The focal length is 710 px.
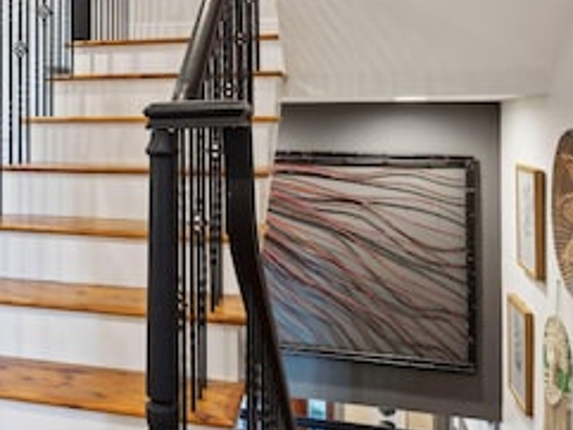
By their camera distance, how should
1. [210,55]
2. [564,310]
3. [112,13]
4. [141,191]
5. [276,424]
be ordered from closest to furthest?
[210,55]
[276,424]
[141,191]
[564,310]
[112,13]

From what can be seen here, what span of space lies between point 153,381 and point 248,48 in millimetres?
1459

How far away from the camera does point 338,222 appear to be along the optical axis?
14.8ft

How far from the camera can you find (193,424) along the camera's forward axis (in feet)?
5.82

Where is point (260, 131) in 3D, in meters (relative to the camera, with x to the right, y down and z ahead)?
(-0.11, -0.32, 2.73)

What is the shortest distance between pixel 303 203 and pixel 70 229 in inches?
93.2

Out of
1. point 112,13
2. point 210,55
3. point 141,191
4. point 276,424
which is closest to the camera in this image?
point 210,55

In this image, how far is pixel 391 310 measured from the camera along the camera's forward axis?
4.52m

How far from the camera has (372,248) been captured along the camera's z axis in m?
4.48

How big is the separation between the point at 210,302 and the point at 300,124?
102 inches

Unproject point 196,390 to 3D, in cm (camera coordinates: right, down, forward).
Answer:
(-24, 45, 191)

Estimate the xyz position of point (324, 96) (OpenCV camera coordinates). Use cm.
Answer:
(15, -52, 319)

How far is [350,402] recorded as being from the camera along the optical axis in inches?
181

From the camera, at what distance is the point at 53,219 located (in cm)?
257

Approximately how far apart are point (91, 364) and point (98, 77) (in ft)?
4.49

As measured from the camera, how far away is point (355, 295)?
14.9 ft

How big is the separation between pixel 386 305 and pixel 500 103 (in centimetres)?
131

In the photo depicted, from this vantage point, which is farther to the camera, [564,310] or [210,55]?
[564,310]

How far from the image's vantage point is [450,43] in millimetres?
2808

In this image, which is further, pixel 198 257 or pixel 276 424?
pixel 276 424

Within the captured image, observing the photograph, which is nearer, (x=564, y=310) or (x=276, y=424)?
(x=276, y=424)

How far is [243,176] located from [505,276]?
113 inches

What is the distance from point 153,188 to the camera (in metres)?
1.41
